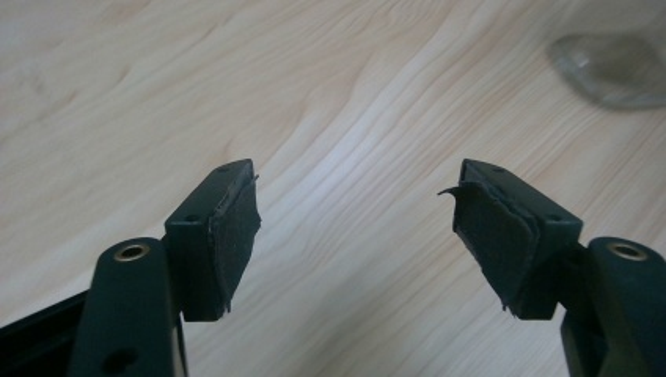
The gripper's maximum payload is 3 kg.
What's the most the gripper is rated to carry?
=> The gripper's maximum payload is 3 kg.
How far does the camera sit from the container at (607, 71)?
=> I'd say 22.4cm.
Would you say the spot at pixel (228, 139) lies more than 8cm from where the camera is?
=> yes
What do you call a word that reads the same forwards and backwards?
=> A palindrome
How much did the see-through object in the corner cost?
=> I can't tell its price from the photo.
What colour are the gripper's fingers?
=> The gripper's fingers are black.
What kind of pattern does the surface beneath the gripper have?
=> It has a pale wood-grain pattern with flowing lines.
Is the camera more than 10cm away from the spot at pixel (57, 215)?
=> yes
